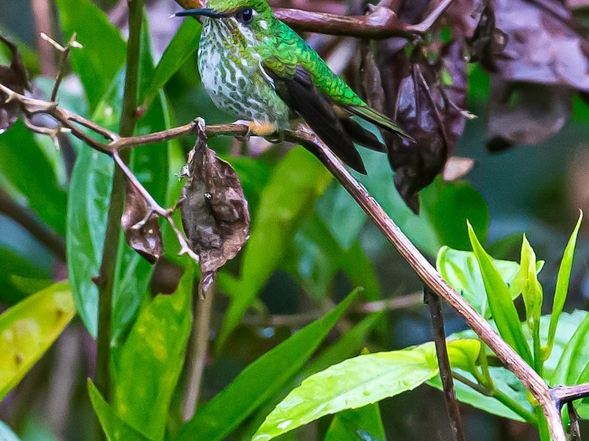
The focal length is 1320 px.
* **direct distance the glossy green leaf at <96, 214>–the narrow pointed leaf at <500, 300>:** 6 in.
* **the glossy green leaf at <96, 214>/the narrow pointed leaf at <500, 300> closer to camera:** The narrow pointed leaf.
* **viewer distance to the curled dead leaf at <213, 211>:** 14 in.
